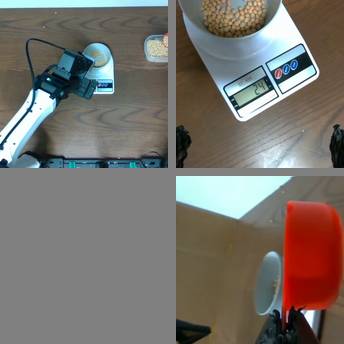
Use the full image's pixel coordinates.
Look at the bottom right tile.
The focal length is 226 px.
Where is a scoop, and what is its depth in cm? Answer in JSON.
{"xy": [313, 258], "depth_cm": 10.1}
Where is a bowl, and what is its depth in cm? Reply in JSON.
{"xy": [267, 283], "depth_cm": 47.9}
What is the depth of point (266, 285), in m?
0.478
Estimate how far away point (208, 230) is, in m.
1.163
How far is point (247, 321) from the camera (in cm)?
71.0
